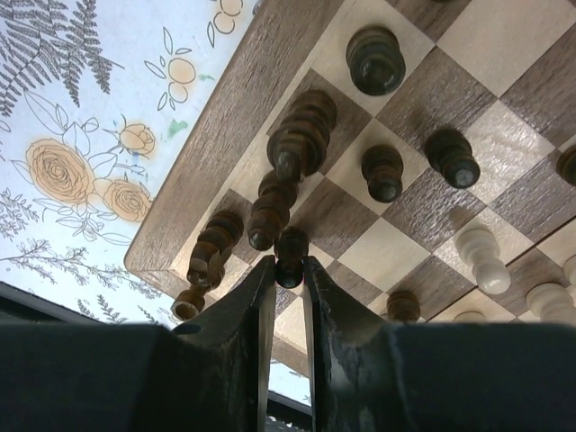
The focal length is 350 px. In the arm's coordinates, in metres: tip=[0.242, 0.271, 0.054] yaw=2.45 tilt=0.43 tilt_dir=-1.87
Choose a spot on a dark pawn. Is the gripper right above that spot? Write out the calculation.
Dark pawn: at (446, 148)
Spot straight below the gripper: (287, 265)
Gap right in the picture ≈ 0.056 m
Gap up in the picture ≈ 0.052 m
Picture right, in the arm's axes = (cos(yaw), sin(yaw)) = (cos(2.45), sin(2.45)) = (-0.770, 0.638)
Picture up, in the arm's axes = (-sin(yaw), cos(yaw)) = (-0.638, -0.770)
Move = gap right × picture right + gap up × picture up = 0.056 × (-0.770, 0.638) + 0.052 × (-0.638, -0.770) = (-0.076, -0.004) m
Target = tip + move = (0.242, 0.271) + (-0.076, -0.004) = (0.166, 0.267) m
Distance to move = √((-0.076)² + (-0.004)²) = 0.076 m
Lined up (within 0.02 m)? 0.076 ≥ 0.02, so no
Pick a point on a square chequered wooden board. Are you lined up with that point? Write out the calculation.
Square chequered wooden board: at (490, 63)
Spot straight below the gripper: (287, 265)
Gap right in the picture ≈ 0.068 m
Gap up in the picture ≈ 0.078 m
Picture right, in the arm's axes = (cos(yaw), sin(yaw)) = (cos(2.45), sin(2.45)) = (-0.770, 0.638)
Picture up, in the arm's axes = (-sin(yaw), cos(yaw)) = (-0.638, -0.770)
Move = gap right × picture right + gap up × picture up = 0.068 × (-0.770, 0.638) + 0.078 × (-0.638, -0.770) = (-0.102, -0.017) m
Target = tip + move = (0.242, 0.271) + (-0.102, -0.017) = (0.140, 0.254) m
Distance to move = √((-0.102)² + (-0.017)²) = 0.103 m
Lined up (within 0.02 m)? 0.103 ≥ 0.02, so no
